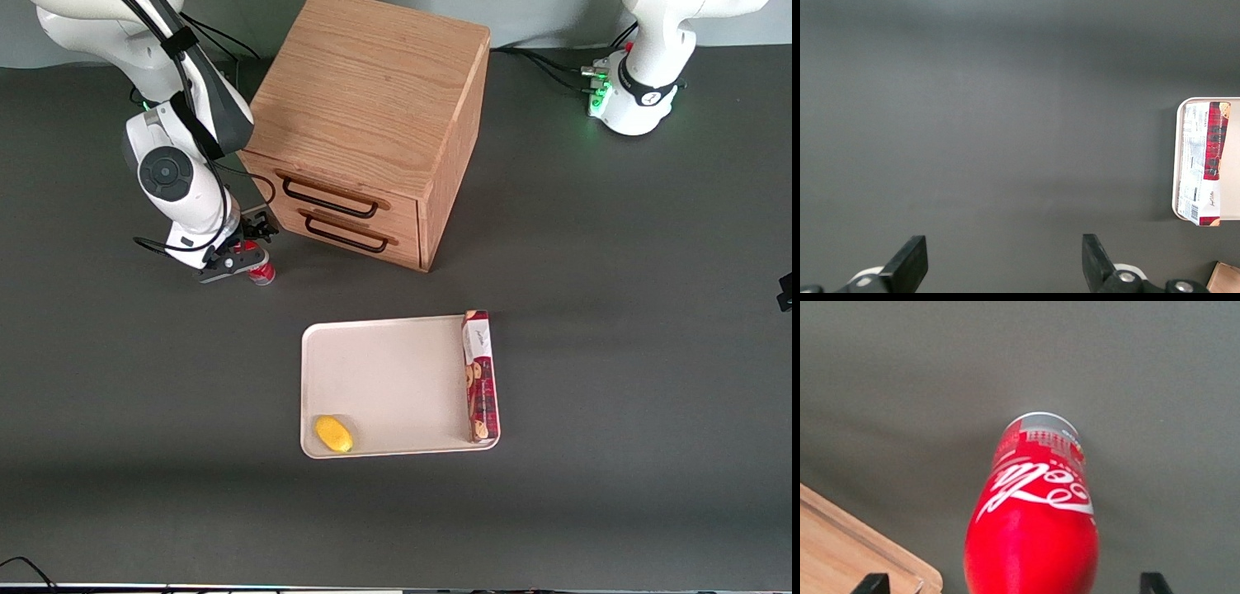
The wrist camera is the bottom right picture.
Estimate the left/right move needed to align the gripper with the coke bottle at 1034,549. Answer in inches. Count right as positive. 0.4
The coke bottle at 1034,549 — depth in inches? 5.4
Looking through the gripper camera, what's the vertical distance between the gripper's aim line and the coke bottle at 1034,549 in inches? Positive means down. -0.7
